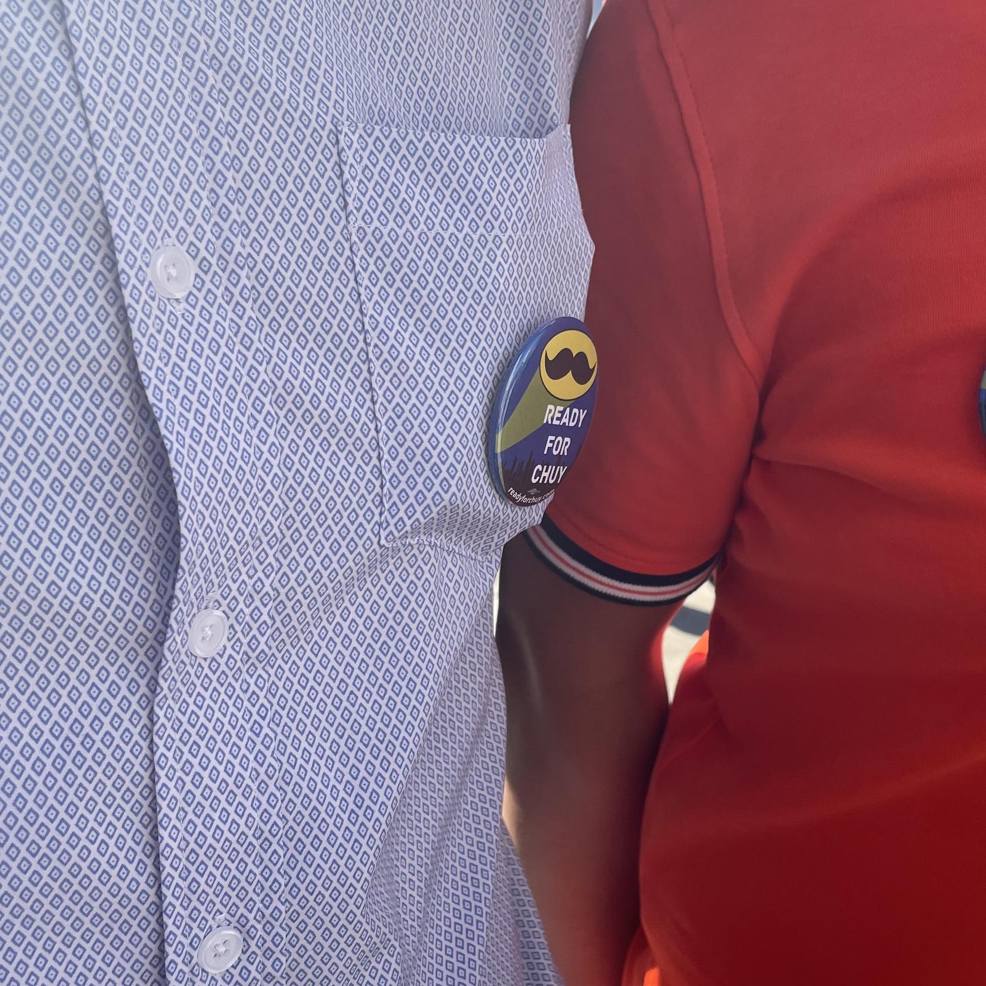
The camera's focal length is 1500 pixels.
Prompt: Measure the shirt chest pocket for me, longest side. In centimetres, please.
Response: 11.7 centimetres.

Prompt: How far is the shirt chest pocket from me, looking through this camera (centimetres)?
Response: 43.6 centimetres.

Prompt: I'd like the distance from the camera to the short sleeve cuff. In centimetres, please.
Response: 57.2 centimetres.

